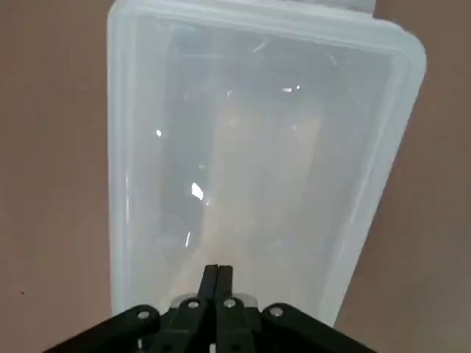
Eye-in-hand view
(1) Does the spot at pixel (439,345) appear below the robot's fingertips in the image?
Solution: Yes.
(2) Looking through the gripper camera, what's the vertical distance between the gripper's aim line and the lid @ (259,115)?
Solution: Up: 9.7 cm.
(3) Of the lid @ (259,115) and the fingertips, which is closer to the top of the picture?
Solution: The lid @ (259,115).
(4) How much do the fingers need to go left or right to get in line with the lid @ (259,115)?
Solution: Right: 2.8 cm.
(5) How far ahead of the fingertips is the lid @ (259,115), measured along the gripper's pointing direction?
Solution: 10.7 cm.
